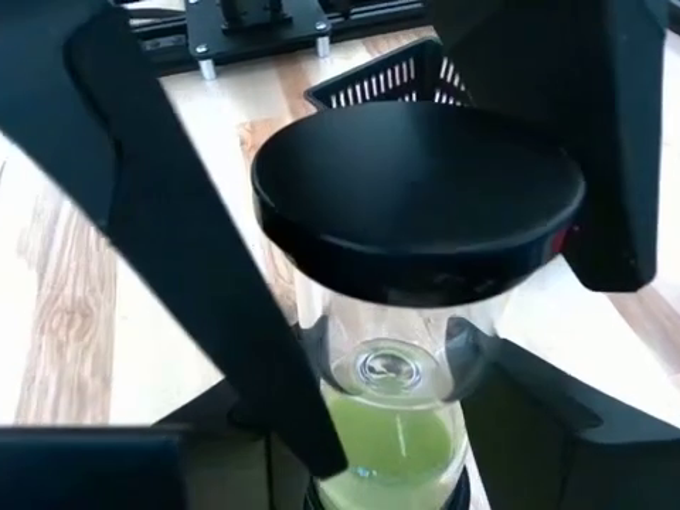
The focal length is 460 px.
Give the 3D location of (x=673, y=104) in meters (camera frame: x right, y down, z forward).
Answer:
(0.254, -0.115, 0.348)

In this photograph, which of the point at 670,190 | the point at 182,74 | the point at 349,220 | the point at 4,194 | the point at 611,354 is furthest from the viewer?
the point at 182,74

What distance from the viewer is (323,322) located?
0.066m

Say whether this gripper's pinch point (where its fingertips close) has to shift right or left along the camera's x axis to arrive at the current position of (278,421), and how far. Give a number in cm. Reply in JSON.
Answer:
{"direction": "left", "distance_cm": 1.9}

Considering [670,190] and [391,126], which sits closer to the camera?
[391,126]

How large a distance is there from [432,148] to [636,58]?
0.100ft

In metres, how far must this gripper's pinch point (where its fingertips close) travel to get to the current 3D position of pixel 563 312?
0.171

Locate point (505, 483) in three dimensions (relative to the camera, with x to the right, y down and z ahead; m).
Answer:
(0.028, 0.038, 0.077)

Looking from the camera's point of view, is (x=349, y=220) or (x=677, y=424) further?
(x=677, y=424)

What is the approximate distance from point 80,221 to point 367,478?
11.46 inches

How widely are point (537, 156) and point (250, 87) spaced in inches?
14.81

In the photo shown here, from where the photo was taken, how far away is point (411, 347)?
6.3 cm

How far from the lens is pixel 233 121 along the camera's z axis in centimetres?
37.0

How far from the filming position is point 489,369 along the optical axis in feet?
0.266

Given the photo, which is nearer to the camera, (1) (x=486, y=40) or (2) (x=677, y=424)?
(1) (x=486, y=40)

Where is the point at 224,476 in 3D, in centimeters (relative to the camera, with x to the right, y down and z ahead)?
(-1.1, 2.2, 4.5)

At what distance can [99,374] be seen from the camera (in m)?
0.237

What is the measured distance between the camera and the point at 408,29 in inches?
17.64

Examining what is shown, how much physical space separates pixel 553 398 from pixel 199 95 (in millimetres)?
397

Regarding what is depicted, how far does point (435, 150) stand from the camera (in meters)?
0.065

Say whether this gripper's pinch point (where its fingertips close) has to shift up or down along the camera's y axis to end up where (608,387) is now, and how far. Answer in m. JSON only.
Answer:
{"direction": "down", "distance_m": 0.044}

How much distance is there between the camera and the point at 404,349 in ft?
0.207

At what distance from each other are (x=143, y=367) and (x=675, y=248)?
0.991 ft

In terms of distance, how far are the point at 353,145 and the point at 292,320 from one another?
19.3 centimetres

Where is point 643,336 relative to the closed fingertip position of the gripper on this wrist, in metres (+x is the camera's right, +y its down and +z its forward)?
(0.142, 0.022, 0.122)

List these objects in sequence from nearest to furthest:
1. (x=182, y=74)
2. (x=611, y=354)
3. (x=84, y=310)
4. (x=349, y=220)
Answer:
(x=349, y=220)
(x=611, y=354)
(x=84, y=310)
(x=182, y=74)

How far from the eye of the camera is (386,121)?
0.239ft
